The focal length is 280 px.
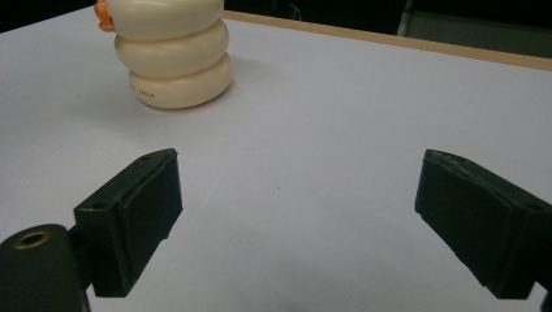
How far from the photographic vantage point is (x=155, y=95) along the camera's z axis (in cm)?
24.7

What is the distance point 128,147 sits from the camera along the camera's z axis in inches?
9.01

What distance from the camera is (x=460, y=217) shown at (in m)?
0.077

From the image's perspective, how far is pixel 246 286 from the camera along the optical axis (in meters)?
0.143

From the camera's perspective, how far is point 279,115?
25.4 cm

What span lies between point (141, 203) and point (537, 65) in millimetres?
466

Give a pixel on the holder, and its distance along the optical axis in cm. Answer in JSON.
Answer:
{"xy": [176, 59], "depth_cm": 22.9}

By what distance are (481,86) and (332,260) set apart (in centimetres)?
24.5

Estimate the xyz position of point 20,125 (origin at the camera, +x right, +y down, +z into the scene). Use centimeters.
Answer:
(-23.4, -2.8, 25.8)

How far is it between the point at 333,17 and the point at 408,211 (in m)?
1.667

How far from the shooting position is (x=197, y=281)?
14.6cm

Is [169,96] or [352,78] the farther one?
[352,78]

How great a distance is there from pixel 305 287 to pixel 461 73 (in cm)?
28.2

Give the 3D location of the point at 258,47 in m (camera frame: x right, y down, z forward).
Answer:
(-0.022, -0.142, 0.369)

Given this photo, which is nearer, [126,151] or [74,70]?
[126,151]

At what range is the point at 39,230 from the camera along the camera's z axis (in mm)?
63

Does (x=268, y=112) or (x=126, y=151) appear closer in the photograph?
(x=126, y=151)

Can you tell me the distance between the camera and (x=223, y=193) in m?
0.189
